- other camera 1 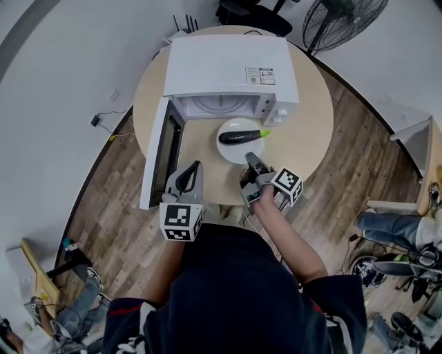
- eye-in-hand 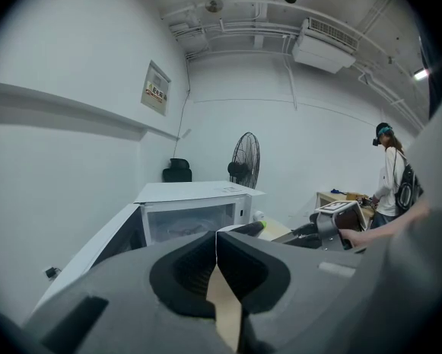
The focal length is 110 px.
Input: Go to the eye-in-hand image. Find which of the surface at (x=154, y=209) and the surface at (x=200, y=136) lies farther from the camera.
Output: The surface at (x=200, y=136).
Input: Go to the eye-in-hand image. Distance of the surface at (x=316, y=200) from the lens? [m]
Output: ~1.59 metres.
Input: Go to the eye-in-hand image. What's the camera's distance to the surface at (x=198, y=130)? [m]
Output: ~1.71 metres.
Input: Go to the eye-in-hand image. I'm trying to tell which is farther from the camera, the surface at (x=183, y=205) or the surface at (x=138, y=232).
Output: The surface at (x=183, y=205).
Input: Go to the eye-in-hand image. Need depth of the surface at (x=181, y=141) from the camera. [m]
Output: ~1.72 metres.
